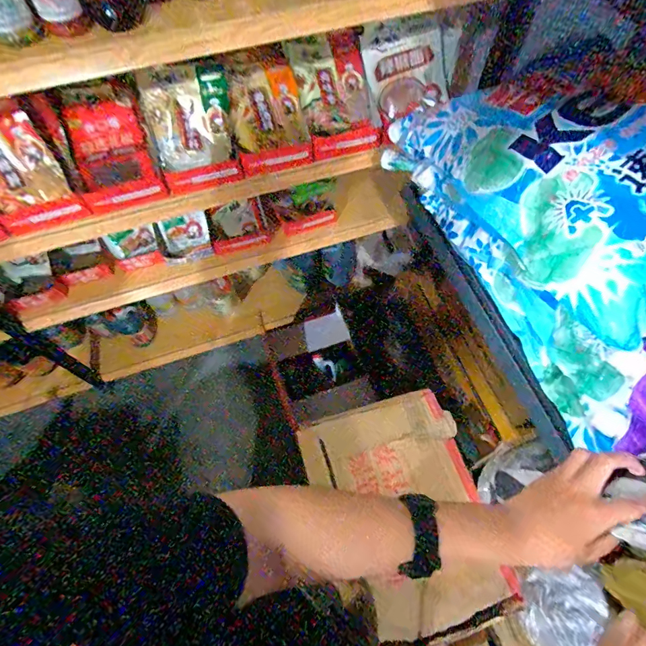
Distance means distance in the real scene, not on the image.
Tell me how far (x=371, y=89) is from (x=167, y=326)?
912 millimetres

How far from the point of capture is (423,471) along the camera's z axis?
631 millimetres

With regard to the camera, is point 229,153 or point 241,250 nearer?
point 229,153

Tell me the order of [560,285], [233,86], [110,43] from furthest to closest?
[233,86] → [110,43] → [560,285]

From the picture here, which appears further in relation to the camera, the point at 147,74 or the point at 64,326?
the point at 64,326

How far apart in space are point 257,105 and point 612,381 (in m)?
0.799

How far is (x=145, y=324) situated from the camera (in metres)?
1.243

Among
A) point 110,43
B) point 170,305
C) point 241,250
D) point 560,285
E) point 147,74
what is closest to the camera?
point 560,285

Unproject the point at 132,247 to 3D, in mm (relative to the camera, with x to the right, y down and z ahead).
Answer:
(-492, -194, 1020)

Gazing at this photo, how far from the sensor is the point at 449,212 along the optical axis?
581 millimetres

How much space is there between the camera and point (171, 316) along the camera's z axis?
1.278 m

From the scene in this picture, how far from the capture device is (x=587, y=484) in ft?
1.179

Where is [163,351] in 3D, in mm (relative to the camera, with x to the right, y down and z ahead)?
(-540, 97, 1330)

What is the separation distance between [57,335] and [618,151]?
128.5 cm

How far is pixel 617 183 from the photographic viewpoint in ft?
1.253

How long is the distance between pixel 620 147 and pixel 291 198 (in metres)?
0.687

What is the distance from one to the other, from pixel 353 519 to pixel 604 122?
2.041ft

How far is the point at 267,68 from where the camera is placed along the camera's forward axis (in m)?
0.820

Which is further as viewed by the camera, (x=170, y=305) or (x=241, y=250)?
(x=170, y=305)

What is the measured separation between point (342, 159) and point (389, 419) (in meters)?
0.605

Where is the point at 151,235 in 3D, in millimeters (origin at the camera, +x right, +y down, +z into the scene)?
(-450, -230, 1032)

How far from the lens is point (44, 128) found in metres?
0.705

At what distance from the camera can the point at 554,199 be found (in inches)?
16.13
